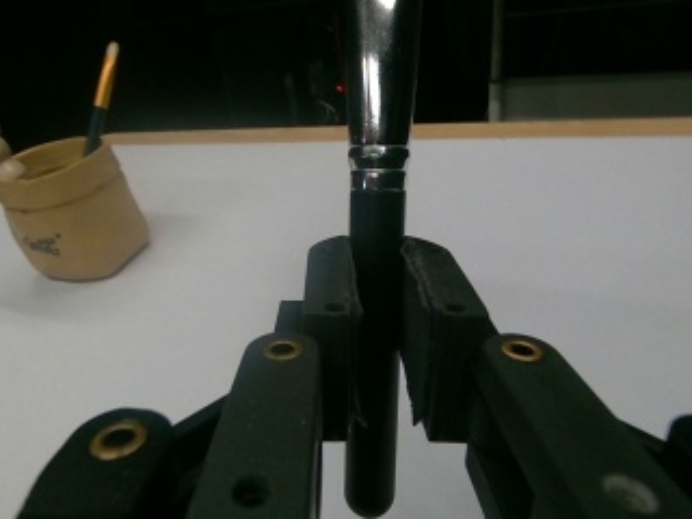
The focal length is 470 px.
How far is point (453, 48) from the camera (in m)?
1.610
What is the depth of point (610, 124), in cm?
42.0
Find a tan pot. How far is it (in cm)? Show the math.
Location: (76, 219)
Edges: (16, 237), (126, 186)
Size in pixels = √((126 − 16)² + (237 − 186)²) = 121 px
Physical size ≈ 7.6 cm
Distance = focal length × physical size / size in pixels = 470 × 7.6 / 121 = 29.5 cm
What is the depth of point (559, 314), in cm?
21.5
